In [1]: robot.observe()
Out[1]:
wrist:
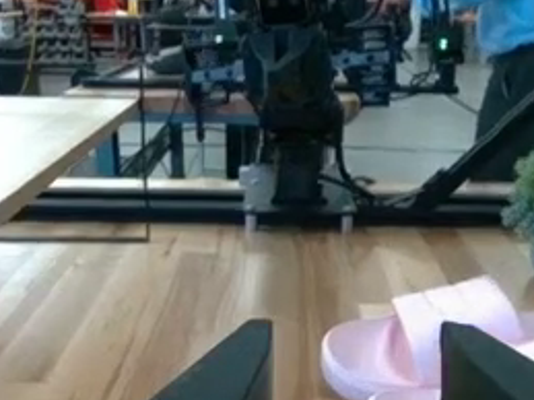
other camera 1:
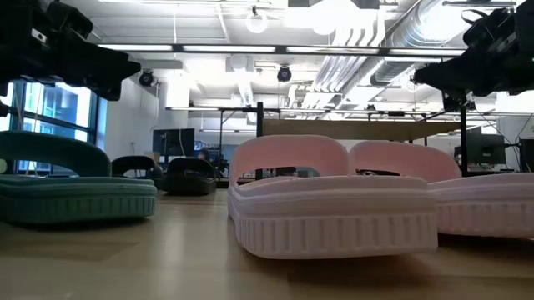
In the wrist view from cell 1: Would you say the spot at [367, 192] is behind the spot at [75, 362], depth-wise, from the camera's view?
yes

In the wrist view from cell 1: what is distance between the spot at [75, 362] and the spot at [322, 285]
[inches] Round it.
I get 9 inches.

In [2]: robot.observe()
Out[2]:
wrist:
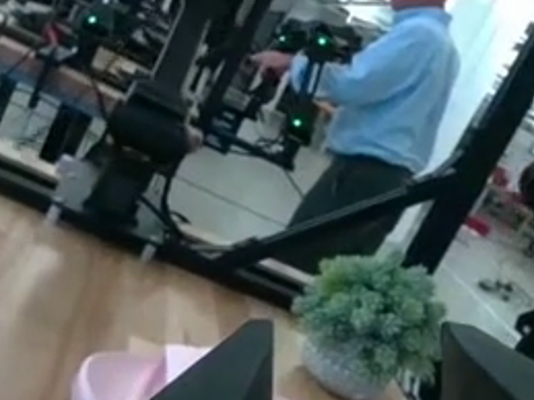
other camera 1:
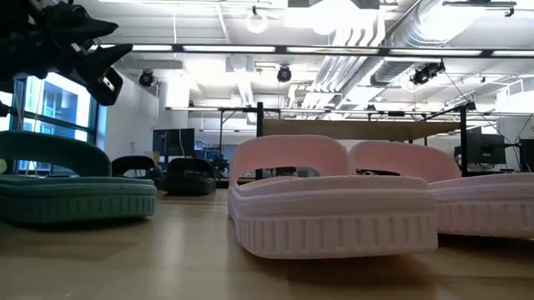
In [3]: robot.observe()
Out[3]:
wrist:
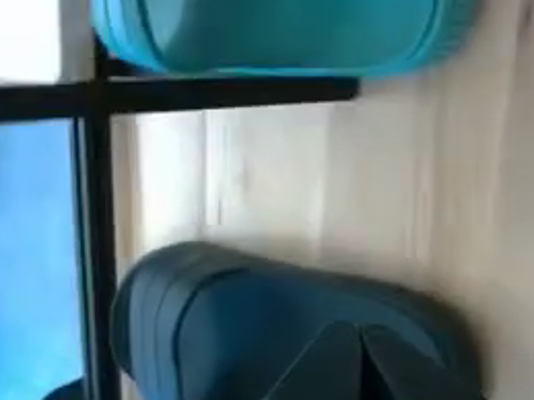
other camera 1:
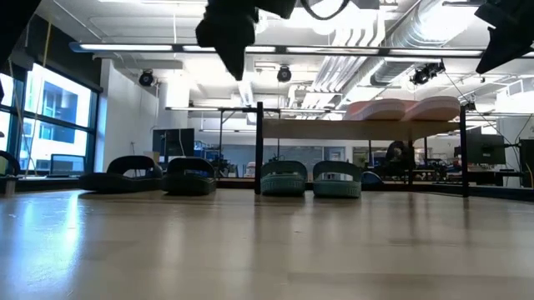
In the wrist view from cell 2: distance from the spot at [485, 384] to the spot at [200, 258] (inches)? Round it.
Straight line: 28 inches.

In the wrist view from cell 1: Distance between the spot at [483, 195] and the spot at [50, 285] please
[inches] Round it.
About 20 inches apart.

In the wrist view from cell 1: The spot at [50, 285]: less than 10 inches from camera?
no

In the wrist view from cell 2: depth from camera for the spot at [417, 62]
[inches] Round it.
Estimated at 72 inches.

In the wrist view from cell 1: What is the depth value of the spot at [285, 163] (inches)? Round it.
About 30 inches.

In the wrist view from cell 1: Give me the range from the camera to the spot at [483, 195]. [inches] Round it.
I'd estimate 32 inches.

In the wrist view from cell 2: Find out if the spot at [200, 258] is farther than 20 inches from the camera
yes

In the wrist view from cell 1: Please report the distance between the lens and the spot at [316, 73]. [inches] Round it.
About 28 inches from the camera.

